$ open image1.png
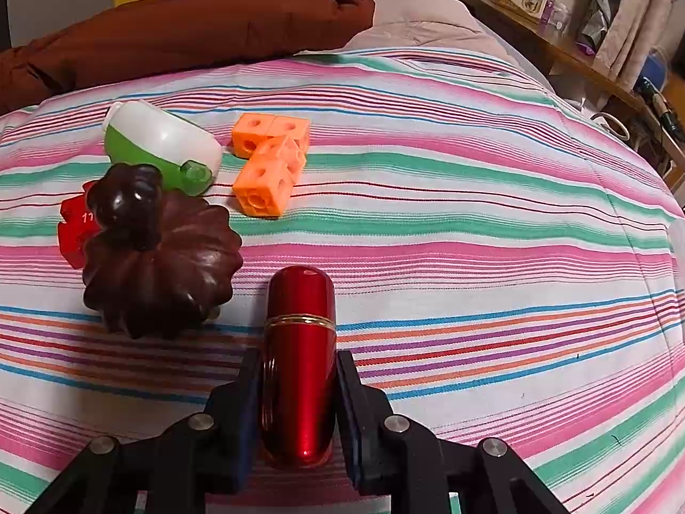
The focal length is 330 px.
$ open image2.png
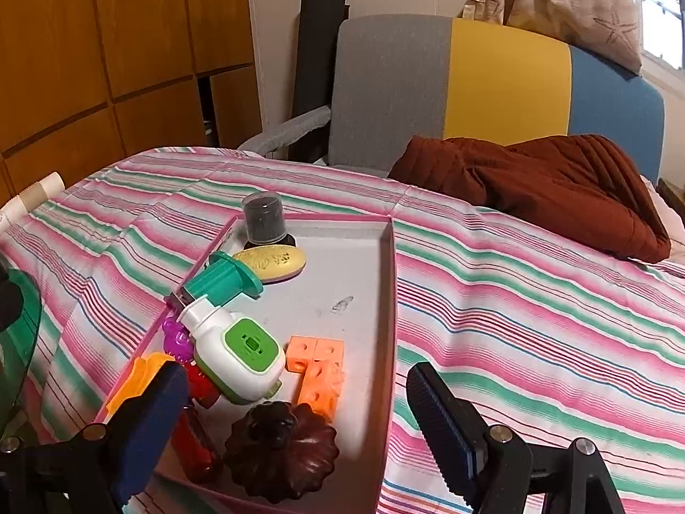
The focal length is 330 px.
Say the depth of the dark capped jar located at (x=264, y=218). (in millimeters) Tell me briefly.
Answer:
328 millimetres.
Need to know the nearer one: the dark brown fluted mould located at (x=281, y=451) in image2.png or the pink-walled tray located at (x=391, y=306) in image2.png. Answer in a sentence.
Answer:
That would be the dark brown fluted mould.
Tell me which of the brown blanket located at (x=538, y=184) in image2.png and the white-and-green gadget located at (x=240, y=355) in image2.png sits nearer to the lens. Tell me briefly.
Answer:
The white-and-green gadget, it seems.
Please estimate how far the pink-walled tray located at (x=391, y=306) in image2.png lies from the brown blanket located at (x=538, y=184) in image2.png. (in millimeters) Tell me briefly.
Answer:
Somewhere around 342 millimetres.
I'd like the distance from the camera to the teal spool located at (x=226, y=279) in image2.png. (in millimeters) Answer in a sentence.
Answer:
It's roughly 290 millimetres from the lens.
